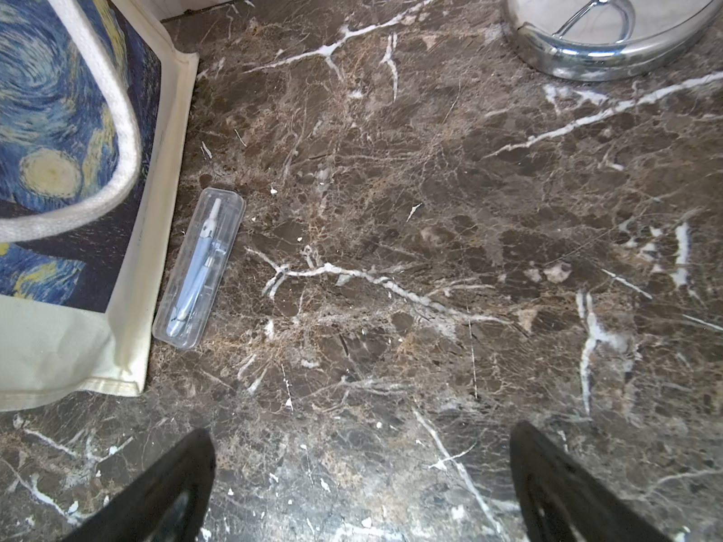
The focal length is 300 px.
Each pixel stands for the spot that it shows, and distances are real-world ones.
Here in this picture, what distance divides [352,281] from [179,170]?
230mm

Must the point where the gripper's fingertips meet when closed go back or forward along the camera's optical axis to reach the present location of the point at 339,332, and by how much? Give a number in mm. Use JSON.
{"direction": "forward", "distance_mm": 145}

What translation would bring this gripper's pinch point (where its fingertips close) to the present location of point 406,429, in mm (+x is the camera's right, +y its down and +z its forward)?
(31, 53, 117)

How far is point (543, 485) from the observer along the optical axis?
7.7 cm

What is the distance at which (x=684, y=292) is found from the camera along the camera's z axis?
0.187 meters

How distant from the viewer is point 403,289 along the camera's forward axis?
0.768ft

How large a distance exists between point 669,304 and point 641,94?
0.142m

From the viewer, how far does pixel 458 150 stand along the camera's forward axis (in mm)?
247

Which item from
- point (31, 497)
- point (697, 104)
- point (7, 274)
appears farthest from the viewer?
point (31, 497)

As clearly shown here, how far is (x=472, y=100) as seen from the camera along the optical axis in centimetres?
25.3

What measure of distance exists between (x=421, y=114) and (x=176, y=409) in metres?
0.320

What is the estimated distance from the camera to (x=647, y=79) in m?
0.220

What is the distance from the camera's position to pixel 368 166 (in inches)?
10.48

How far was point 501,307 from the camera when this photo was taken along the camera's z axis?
213mm

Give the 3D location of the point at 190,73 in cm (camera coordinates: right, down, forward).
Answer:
(-19.8, -21.3, 34.9)

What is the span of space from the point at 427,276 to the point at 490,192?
0.077 meters

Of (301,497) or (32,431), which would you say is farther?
(32,431)

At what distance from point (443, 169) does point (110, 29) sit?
286 millimetres

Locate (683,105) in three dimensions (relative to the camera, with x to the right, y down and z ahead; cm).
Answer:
(22.2, -10.7, 21.0)

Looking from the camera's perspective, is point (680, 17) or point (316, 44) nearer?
point (680, 17)

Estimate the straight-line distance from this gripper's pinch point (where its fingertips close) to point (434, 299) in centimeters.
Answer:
14.5

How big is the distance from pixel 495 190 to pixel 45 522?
47.9 cm

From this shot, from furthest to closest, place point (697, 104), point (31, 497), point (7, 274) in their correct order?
point (31, 497) → point (697, 104) → point (7, 274)

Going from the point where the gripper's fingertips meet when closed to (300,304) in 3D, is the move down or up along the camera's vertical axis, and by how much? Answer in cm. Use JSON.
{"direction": "up", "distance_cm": 2.4}

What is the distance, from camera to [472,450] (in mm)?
199

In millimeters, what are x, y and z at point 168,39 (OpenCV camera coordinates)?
(-213, -238, 331)
